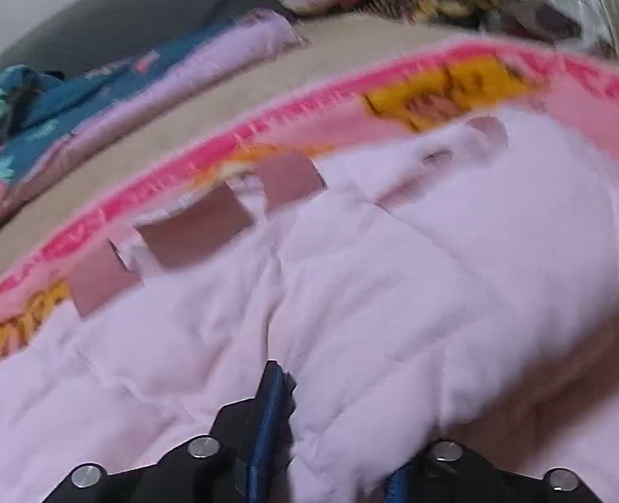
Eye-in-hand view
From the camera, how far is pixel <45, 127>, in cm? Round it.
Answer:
96 centimetres.
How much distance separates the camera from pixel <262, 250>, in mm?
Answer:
165 millimetres.
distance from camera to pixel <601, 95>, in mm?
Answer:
343 millimetres.
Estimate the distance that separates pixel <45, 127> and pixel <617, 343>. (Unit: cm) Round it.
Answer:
134 centimetres.
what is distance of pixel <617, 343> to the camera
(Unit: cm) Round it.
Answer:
13 centimetres.
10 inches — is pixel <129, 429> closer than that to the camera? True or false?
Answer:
True.
